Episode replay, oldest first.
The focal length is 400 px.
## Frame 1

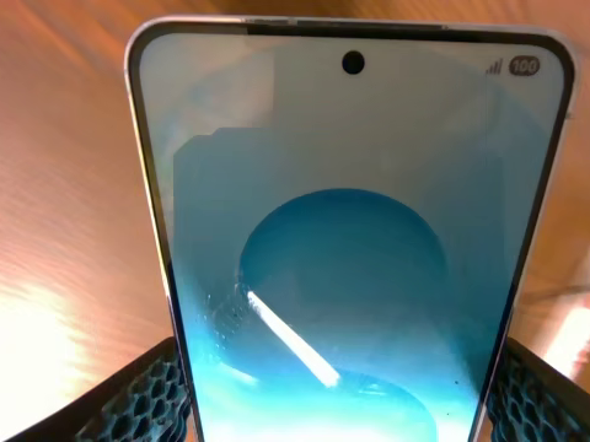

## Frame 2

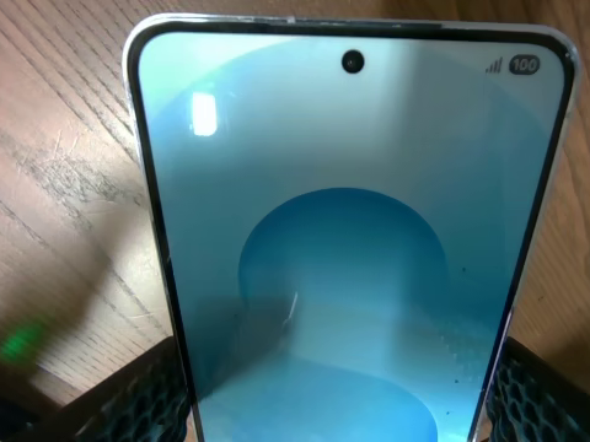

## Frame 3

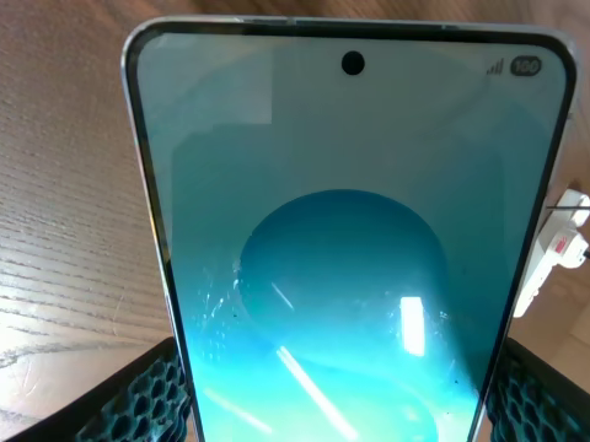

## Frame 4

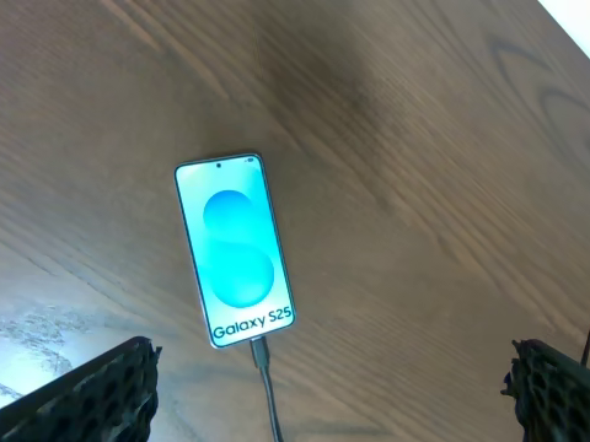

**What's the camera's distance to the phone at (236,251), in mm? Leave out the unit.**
320

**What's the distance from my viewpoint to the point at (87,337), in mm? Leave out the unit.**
293

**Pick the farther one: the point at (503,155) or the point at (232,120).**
point at (503,155)

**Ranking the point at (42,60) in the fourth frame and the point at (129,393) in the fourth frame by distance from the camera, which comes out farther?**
point at (42,60) in the fourth frame

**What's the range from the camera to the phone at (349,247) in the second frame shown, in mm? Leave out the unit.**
74

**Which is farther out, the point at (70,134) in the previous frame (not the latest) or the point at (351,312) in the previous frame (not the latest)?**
point at (70,134) in the previous frame (not the latest)

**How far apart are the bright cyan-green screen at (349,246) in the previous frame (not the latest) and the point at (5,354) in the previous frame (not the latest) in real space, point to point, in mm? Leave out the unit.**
258

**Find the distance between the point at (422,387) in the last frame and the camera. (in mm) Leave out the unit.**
380

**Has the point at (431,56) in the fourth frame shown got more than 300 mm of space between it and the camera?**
Yep.

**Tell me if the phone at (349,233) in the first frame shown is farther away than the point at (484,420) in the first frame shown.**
Nope.

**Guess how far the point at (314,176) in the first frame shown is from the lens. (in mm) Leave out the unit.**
70

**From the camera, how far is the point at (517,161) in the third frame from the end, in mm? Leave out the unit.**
65

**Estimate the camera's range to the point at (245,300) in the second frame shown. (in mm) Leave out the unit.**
81

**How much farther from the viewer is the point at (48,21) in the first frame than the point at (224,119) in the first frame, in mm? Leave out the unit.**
133

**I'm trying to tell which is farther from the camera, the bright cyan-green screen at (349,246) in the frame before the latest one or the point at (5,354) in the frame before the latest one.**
point at (5,354) in the frame before the latest one

